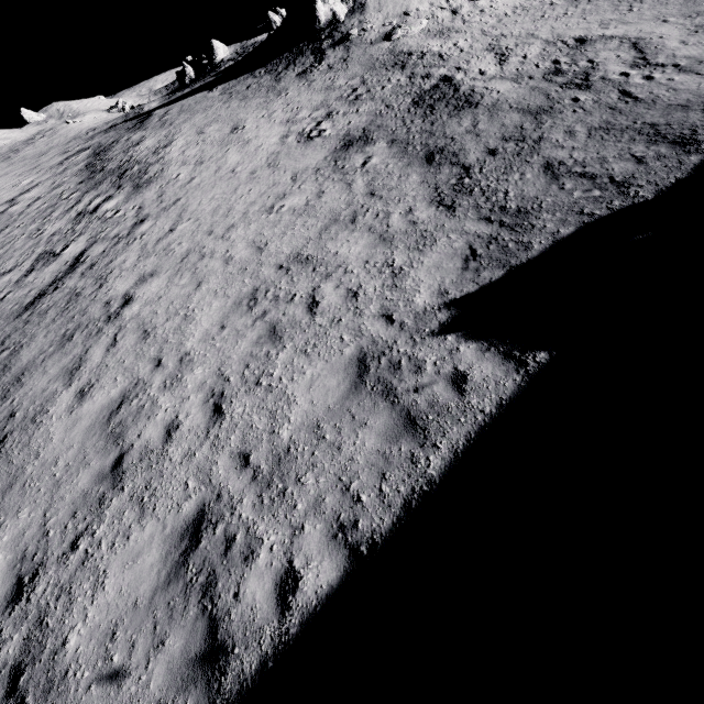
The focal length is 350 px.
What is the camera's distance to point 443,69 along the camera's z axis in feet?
58.8

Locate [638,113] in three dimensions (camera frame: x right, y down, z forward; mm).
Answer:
(8643, -7183, 10617)

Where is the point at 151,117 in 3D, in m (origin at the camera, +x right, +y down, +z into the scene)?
(-15.90, -18.60, 27.88)

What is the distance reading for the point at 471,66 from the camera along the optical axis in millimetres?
17281

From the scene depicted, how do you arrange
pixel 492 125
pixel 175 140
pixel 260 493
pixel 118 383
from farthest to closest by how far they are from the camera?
pixel 175 140 > pixel 492 125 > pixel 118 383 > pixel 260 493

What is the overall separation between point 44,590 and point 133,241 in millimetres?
11850

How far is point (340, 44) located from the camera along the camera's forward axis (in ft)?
79.6

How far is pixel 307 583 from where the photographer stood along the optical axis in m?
4.76

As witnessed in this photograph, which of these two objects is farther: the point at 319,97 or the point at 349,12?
the point at 349,12

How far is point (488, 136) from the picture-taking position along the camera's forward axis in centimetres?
1228

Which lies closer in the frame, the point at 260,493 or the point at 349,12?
the point at 260,493

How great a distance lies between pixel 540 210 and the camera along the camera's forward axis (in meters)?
8.90

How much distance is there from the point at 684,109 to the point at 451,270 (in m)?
8.74

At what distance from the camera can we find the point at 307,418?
21.9 ft

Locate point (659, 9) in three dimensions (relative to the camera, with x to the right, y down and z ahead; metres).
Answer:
(13.80, -15.38, 15.80)

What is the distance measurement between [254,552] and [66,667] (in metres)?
2.90

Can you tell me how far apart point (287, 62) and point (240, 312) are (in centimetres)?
2622

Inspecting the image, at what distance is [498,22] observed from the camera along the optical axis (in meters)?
20.6

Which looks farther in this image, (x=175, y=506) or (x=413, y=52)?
(x=413, y=52)

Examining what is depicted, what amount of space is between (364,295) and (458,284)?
7.17 feet

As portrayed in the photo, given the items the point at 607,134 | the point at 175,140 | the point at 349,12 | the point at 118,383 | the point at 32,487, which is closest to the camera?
the point at 32,487

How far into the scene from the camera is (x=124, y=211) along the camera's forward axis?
1573 centimetres

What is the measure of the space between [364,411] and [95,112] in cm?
9590
